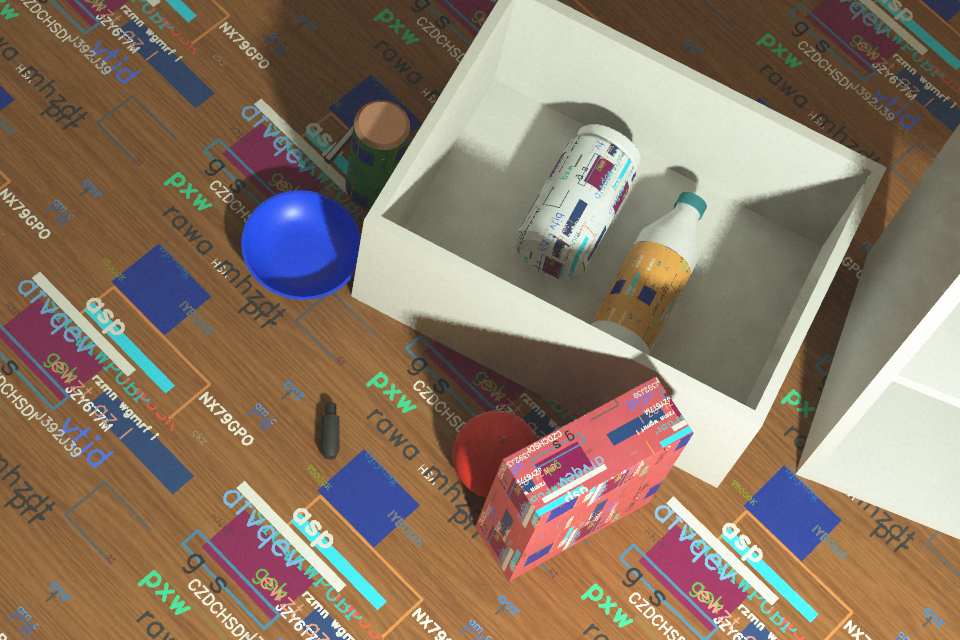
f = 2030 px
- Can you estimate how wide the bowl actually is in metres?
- 0.11m
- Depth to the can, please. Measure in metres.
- 1.90m
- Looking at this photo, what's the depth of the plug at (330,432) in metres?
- 1.90m
